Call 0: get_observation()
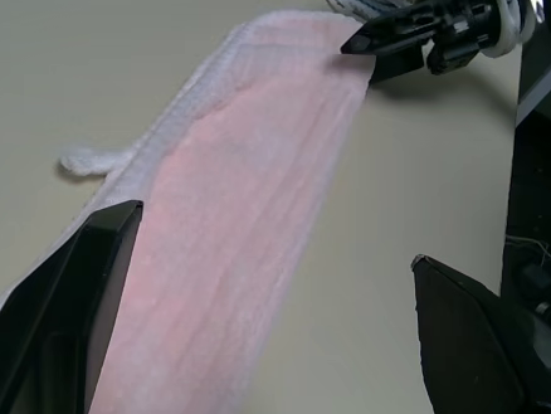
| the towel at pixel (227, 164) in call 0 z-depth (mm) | 283 |
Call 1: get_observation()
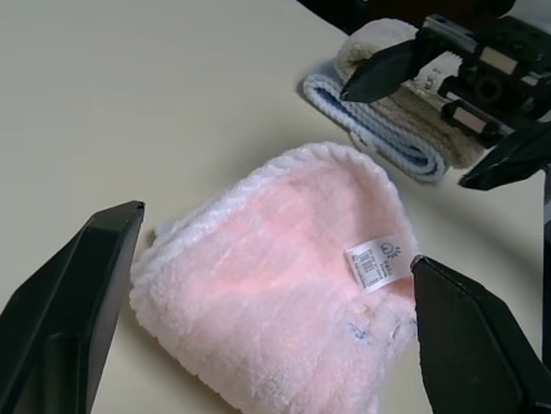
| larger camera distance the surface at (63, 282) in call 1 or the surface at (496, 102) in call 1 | surface at (496, 102) in call 1 |
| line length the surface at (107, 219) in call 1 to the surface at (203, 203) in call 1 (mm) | 186 |
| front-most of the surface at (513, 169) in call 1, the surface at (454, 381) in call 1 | surface at (454, 381) in call 1 |
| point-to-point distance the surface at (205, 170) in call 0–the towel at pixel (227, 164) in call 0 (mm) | 15 |
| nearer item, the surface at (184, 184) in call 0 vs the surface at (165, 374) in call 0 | surface at (165, 374) in call 0 |
